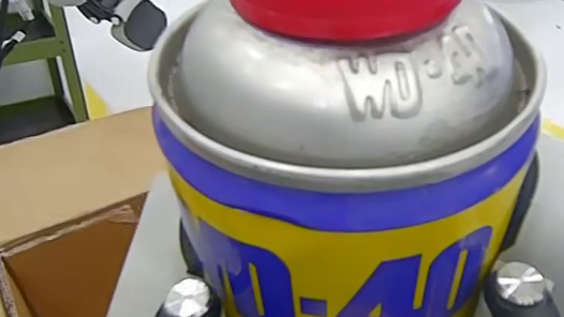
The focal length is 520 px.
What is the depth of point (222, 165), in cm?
7.0
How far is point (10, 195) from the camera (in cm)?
35.4
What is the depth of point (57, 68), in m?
1.730
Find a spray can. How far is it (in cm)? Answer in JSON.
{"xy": [349, 110], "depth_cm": 6.9}
